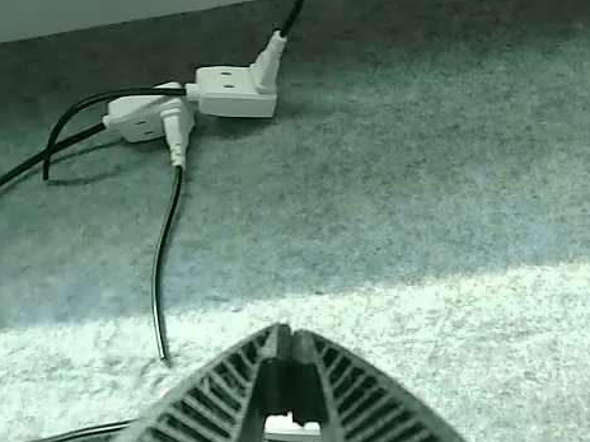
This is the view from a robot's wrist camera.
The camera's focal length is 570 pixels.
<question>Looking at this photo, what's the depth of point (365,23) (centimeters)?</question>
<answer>40.8 centimeters</answer>
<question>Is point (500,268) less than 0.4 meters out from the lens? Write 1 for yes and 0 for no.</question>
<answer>1</answer>
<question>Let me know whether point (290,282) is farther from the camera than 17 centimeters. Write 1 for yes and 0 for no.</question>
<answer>1</answer>
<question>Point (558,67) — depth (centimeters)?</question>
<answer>35.6 centimeters</answer>
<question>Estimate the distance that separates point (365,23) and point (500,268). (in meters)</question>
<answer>0.210 meters</answer>
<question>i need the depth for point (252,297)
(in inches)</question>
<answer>12.2 inches</answer>
